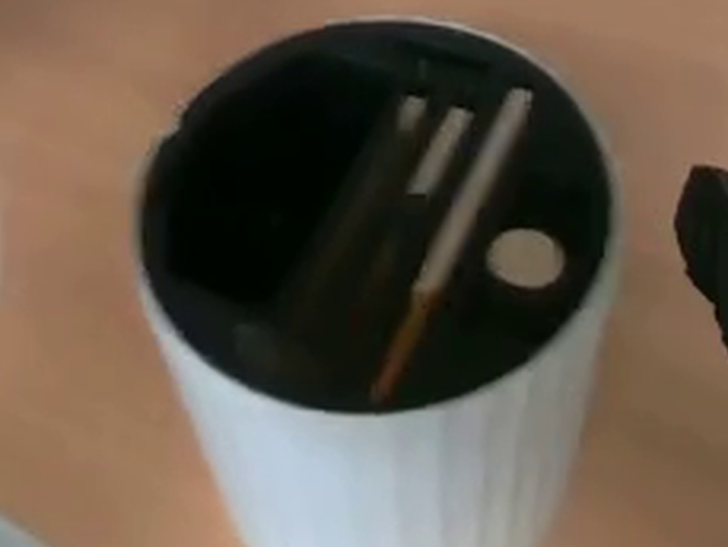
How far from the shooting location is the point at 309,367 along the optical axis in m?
0.306

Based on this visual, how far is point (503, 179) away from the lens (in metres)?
0.330

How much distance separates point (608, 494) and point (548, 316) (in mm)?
201

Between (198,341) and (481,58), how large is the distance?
12.9cm

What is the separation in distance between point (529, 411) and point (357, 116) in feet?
0.365

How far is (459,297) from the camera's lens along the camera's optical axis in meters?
0.315

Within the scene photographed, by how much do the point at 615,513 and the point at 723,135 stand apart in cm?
22.7

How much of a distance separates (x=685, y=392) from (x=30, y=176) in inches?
15.08

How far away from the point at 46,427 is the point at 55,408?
0.011m

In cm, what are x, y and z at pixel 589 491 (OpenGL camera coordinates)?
(9.8, -9.6, -48.5)

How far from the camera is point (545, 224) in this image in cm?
32.5

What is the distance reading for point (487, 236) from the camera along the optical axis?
0.324 metres

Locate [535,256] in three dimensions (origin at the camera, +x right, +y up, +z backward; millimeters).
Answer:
(50, 6, -319)

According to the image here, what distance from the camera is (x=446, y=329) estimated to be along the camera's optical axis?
1.018ft

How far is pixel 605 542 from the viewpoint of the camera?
474mm

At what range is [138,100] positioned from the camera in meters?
0.642

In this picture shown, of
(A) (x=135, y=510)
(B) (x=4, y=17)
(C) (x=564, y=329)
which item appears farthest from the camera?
(B) (x=4, y=17)

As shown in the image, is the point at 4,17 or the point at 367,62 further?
the point at 4,17

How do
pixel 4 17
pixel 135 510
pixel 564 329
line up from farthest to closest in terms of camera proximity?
pixel 4 17 → pixel 135 510 → pixel 564 329

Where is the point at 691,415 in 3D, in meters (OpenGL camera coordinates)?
(0.147, -0.064, -0.503)

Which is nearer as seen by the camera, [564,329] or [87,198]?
[564,329]

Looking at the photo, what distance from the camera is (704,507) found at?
1.577 feet
